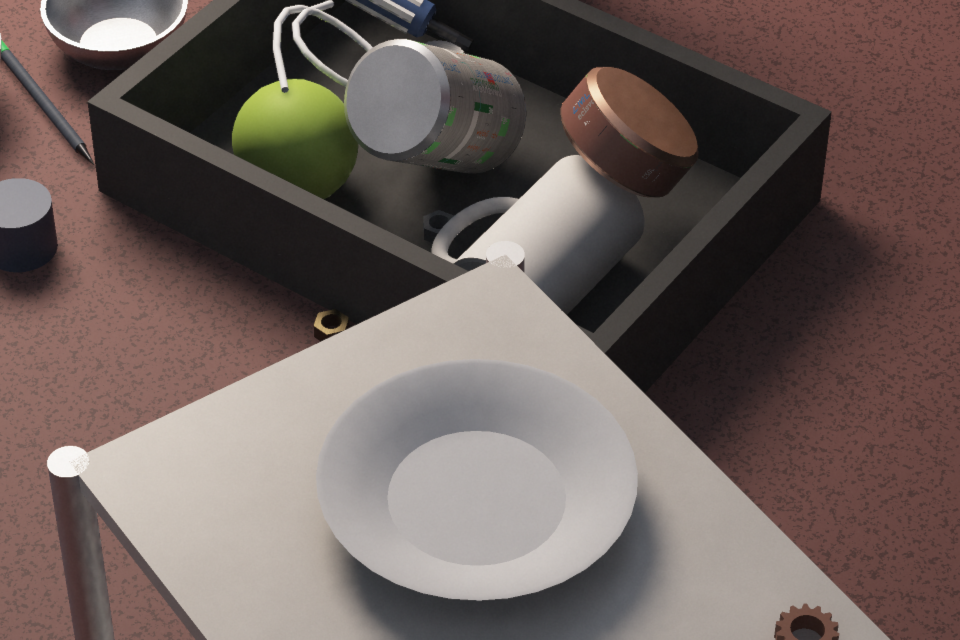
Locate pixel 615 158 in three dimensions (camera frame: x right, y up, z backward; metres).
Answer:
(0.081, 0.096, -1.637)

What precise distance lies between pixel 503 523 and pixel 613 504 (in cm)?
5.2

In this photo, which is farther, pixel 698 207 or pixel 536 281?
pixel 698 207

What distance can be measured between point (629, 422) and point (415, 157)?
394 mm

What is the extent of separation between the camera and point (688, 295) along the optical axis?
1.623m

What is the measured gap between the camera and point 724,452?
5.243ft

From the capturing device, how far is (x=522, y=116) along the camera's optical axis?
1.737 meters

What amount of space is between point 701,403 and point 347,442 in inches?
15.41

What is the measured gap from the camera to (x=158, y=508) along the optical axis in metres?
1.277

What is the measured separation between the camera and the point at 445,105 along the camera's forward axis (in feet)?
5.418

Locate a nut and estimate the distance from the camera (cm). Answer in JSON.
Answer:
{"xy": [328, 321], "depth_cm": 166.6}

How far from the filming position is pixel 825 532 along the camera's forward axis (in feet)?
5.103

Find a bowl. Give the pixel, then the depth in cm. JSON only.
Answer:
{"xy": [111, 28], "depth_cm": 186.2}

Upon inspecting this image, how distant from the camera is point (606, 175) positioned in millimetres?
1643

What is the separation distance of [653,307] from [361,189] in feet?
0.835

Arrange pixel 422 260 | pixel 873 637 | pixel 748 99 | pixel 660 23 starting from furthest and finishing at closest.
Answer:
pixel 660 23 > pixel 748 99 > pixel 422 260 > pixel 873 637

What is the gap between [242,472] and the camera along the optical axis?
4.242 ft

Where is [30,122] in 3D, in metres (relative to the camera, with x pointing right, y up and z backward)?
(-0.294, 0.129, -1.800)

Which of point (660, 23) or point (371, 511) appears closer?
point (371, 511)
